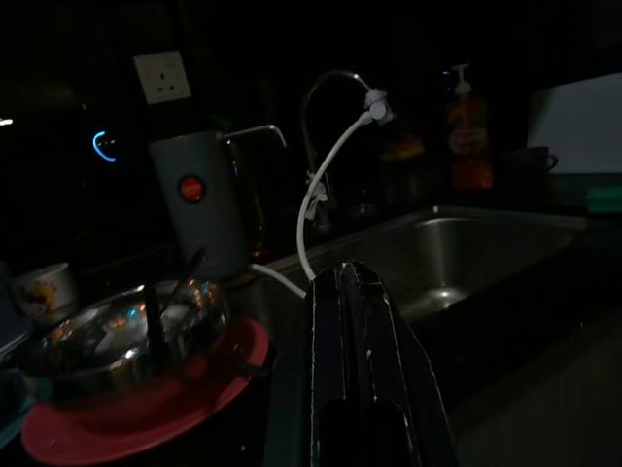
Operator: Is the surface at 47,379 nearer than 100 millimeters to the camera or not? Return a boolean.
Robot: false
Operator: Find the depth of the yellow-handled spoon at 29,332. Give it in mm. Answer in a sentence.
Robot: I'd need a view that shows the yellow-handled spoon, and this one doesn't.
